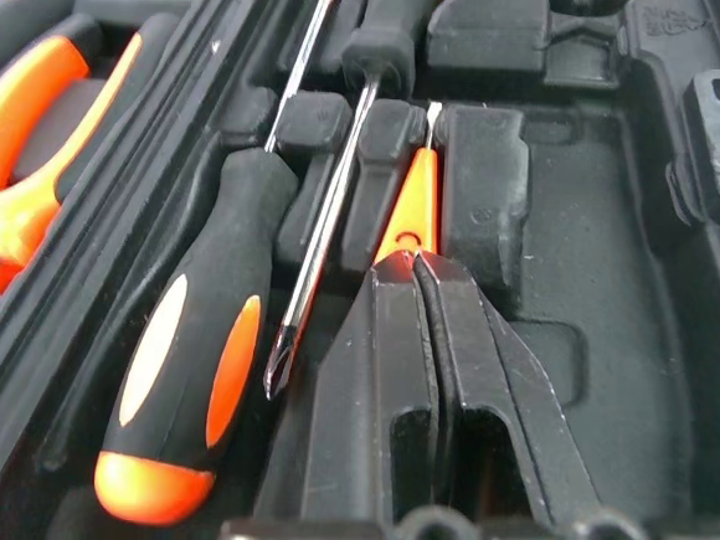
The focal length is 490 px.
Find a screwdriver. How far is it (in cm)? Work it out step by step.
Position in the image: (180, 396)
Edge pixels: (154, 310), (255, 344)
Size in the image = sqrt((255 - 154)^2 + (344 - 310)^2) = 107 px
True size: about 2.2 cm
Depth = focal length * true size / size in the image = 490 * 2.2 / 107 = 10.1 cm
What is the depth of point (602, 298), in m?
0.112
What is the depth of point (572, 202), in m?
0.127
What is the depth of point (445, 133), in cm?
12.5
